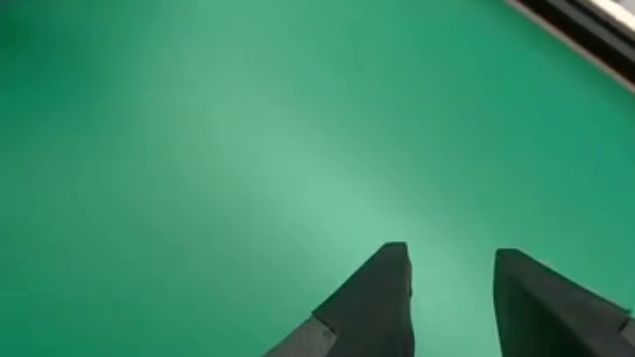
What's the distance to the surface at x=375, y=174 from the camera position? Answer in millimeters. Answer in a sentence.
The surface at x=375, y=174 has a depth from the camera of 343 mm.

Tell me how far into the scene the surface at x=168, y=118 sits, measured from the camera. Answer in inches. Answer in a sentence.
Looking through the camera, the surface at x=168, y=118 is about 14.8 in away.

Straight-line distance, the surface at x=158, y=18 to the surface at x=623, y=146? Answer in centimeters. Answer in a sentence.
The segment joining the surface at x=158, y=18 and the surface at x=623, y=146 has a length of 32.4 cm.

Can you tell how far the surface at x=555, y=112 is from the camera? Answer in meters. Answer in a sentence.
Looking through the camera, the surface at x=555, y=112 is about 0.345 m away.

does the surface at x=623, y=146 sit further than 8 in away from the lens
Yes

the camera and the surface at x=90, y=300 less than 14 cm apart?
No

